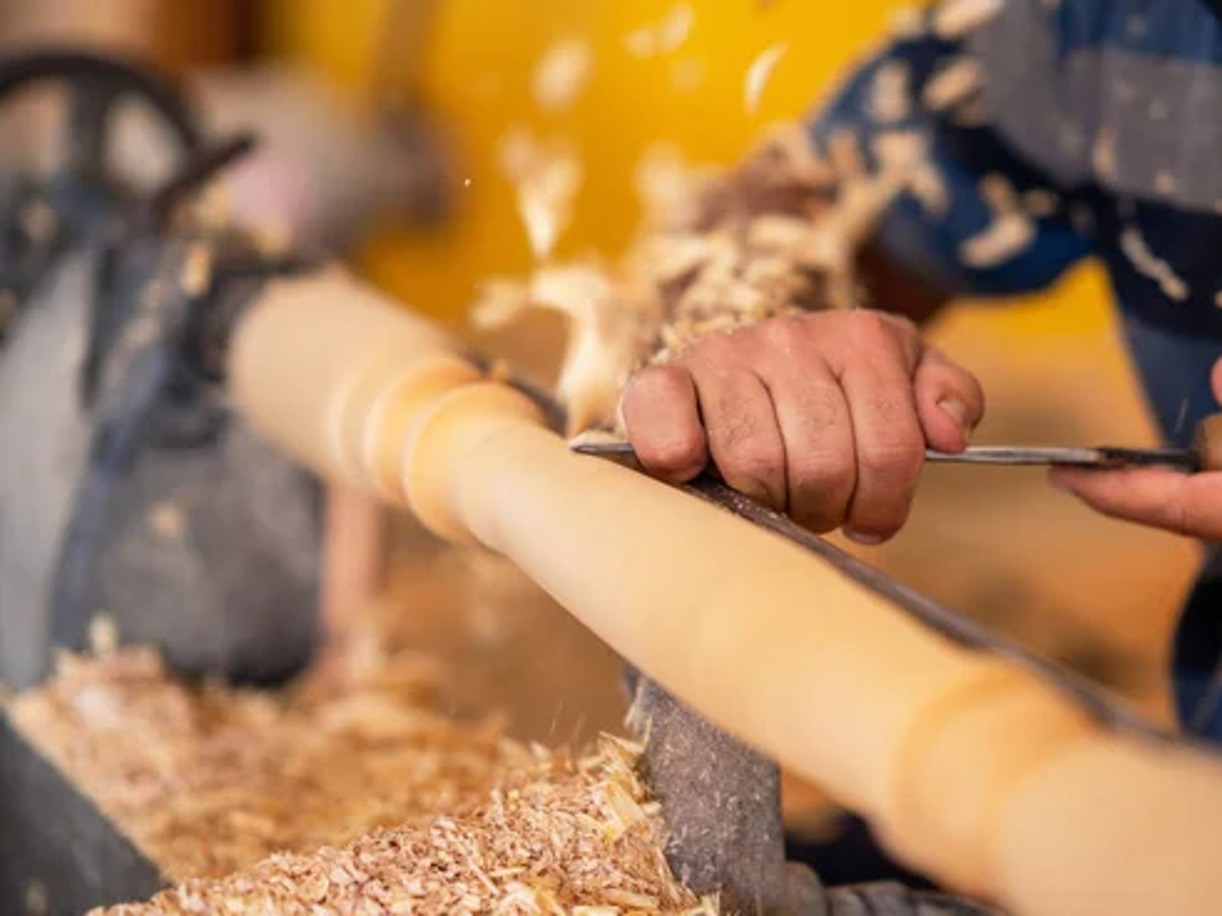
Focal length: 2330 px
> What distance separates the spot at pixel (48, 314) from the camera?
Approx. 0.83 metres
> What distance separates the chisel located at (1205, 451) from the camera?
Approx. 0.63 metres
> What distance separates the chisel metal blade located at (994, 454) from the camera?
Approx. 0.60 metres
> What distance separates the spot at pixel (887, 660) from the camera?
Approx. 0.47 metres
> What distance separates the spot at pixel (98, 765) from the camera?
Approx. 0.71 metres
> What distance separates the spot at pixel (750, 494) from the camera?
Approx. 0.57 metres
